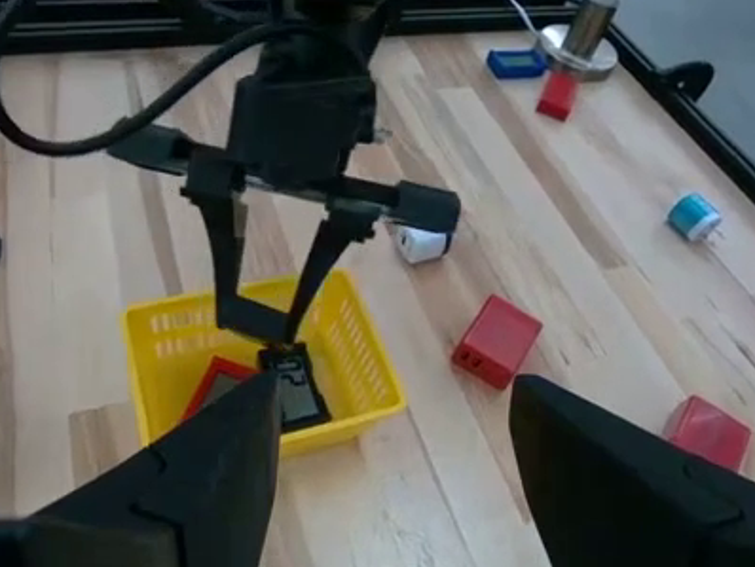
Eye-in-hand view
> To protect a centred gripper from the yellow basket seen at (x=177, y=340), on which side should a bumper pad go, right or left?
Left.
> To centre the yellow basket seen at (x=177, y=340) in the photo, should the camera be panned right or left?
Left.
